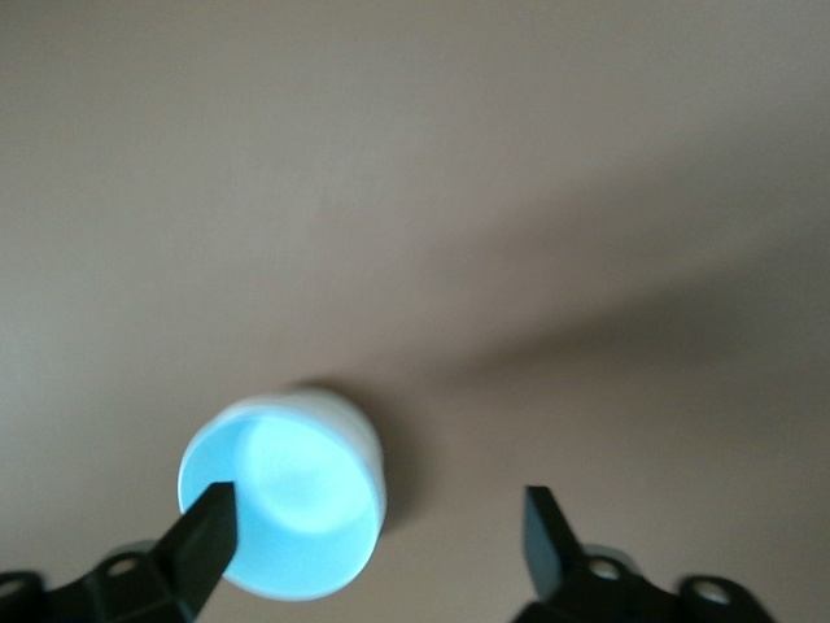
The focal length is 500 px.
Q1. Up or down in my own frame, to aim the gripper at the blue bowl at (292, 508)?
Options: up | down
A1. down

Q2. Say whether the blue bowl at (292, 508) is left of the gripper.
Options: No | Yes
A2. Yes

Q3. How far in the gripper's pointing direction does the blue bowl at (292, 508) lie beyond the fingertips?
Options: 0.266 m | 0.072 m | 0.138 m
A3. 0.138 m

